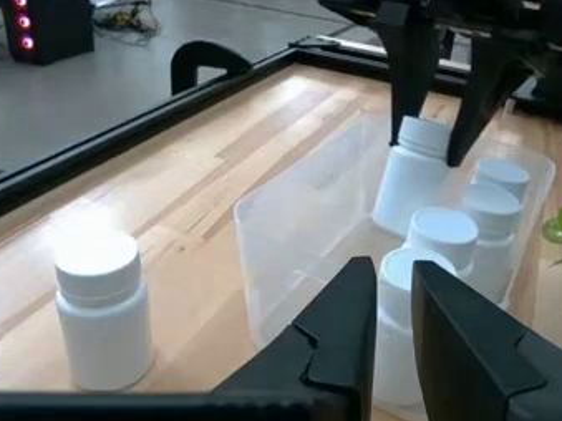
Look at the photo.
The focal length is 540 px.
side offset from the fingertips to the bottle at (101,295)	0.119 m left
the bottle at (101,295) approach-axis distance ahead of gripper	0.109 m
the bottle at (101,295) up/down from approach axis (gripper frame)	0.066 m down
